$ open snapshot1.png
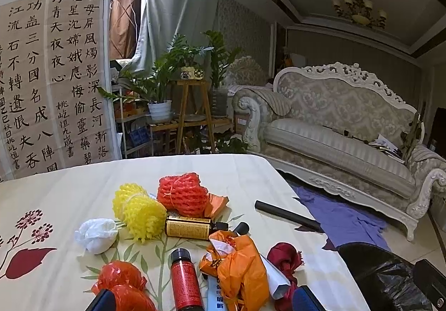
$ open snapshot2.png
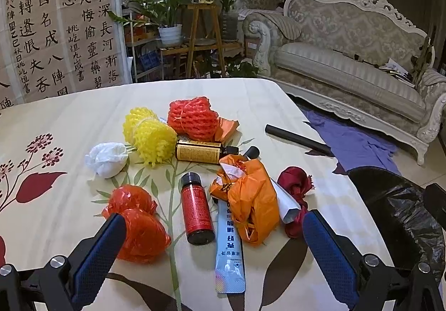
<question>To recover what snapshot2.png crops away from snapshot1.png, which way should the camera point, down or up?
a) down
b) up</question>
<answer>b) up</answer>
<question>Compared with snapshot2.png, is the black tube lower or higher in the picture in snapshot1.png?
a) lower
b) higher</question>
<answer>a) lower</answer>
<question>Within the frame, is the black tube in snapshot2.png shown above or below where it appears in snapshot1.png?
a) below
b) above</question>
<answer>b) above</answer>
